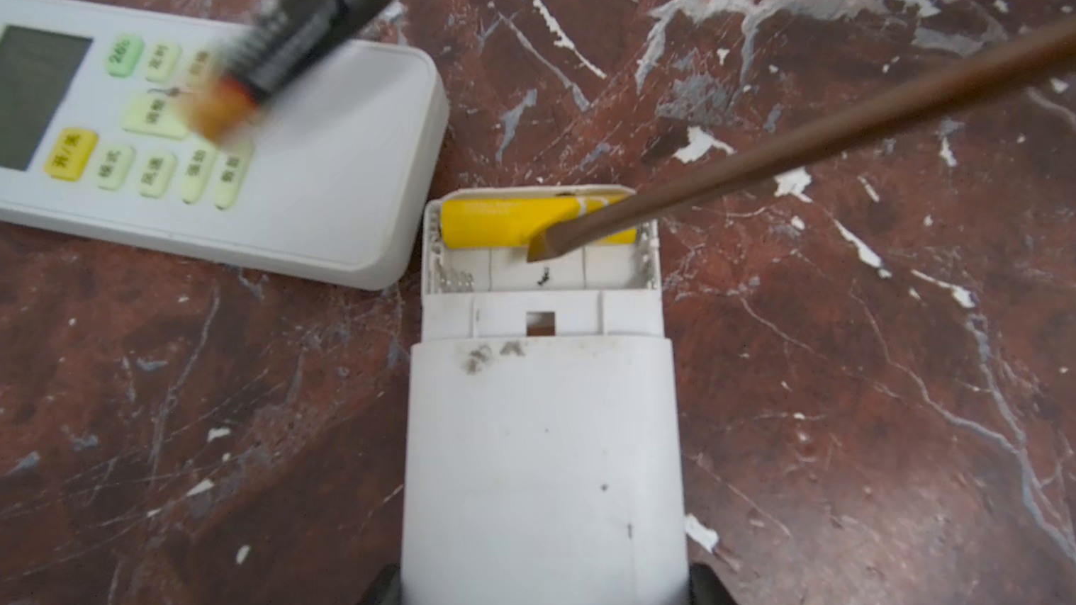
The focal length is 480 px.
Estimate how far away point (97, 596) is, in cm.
10.2
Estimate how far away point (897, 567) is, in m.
0.098
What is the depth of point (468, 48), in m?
0.134
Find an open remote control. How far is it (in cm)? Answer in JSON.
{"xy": [539, 461], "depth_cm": 8.7}
